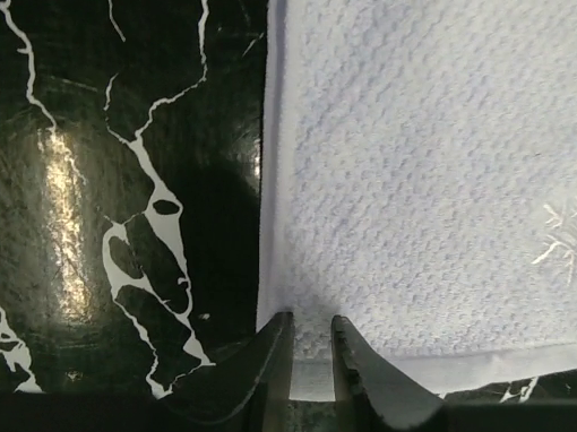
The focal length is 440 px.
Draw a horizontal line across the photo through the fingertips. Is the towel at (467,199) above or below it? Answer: above
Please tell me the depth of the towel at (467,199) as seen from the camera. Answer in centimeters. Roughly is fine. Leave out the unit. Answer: 15
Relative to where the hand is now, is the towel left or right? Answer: right
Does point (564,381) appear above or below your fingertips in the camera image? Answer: below
